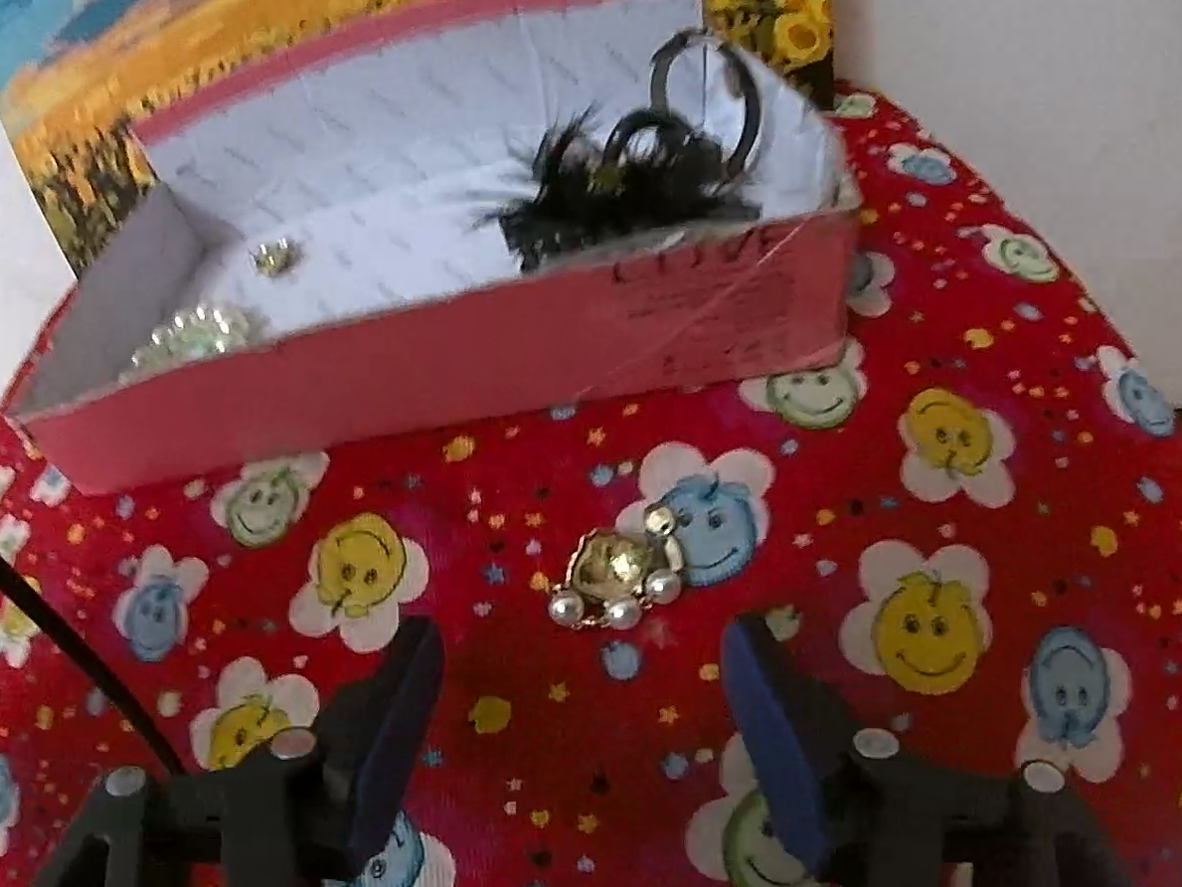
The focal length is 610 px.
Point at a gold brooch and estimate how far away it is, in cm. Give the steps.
Position in the image: (616, 573)
Edge pixels: (549, 604), (681, 551)
Apparent size = sqrt((681 - 549)^2 + (604 - 551)^2) = 142 px
Actual size: about 3.2 cm
Depth = focal length * actual size / apparent size = 610 * 3.2 / 142 = 13.7 cm
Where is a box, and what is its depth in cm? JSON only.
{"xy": [368, 142], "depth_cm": 24.5}
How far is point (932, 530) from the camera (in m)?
0.13
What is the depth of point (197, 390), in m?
0.14
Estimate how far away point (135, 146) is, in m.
0.25
